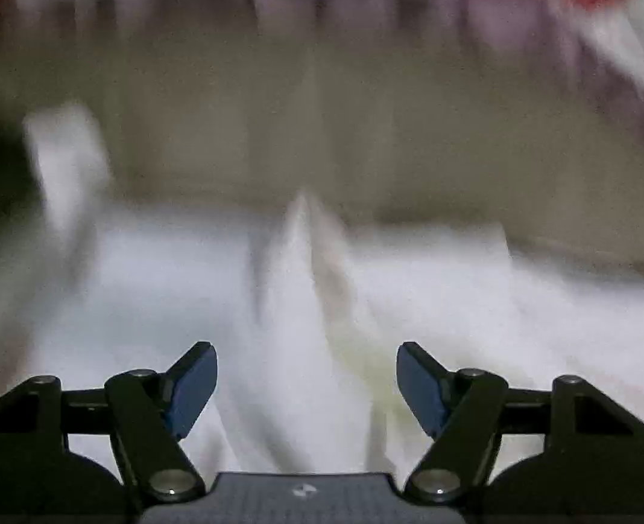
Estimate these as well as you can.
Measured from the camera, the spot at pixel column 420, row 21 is 12.2 in away.
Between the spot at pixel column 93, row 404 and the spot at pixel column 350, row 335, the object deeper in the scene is the spot at pixel column 350, row 335.
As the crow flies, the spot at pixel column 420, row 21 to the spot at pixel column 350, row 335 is 9.8 in.
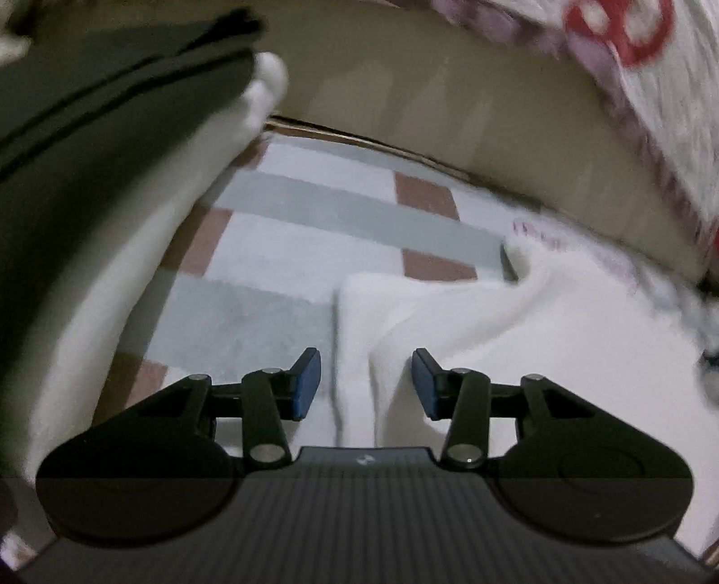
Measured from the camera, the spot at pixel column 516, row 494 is 1.9 in away.
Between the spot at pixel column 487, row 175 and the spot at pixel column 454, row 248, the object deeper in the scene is the spot at pixel column 487, row 175.
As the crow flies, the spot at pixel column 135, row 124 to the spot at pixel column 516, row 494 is 7.1 in.
